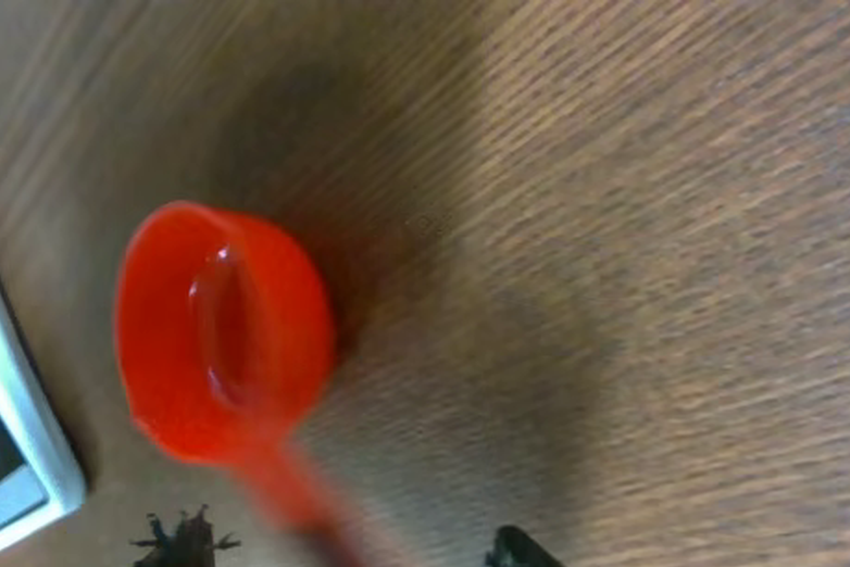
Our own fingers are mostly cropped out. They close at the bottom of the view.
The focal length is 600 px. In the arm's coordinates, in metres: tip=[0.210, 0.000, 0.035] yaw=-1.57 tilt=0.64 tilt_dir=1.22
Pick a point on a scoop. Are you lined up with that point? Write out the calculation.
Scoop: pixel (225, 323)
Going straight down, the gripper lands at: (481, 451)
Error right in the picture ~ -0.063 m
Error up in the picture ~ 0.024 m
Picture right, in the arm's axes = (cos(yaw), sin(yaw)) = (cos(-1.57), sin(-1.57)) = (0.001, -1.000)
Picture up, in the arm's axes = (-sin(yaw), cos(yaw)) = (1.000, 0.001)
Move = error right * picture right + error up * picture up = -0.063 * (0.001, -1.000) + 0.024 * (1.000, 0.001) = (0.024, 0.063) m
Goal = tip + move = (0.210, 0.000) + (0.024, 0.063) = (0.234, 0.063) m
Distance to move = sqrt(0.024**2 + 0.063**2) = 0.067 m
Lined up (within 0.02 m)? 0.067 >= 0.02, so no
